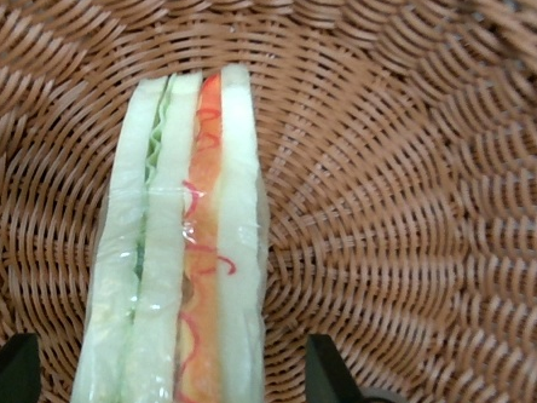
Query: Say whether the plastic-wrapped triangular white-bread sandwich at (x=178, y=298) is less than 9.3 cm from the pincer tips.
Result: Yes.
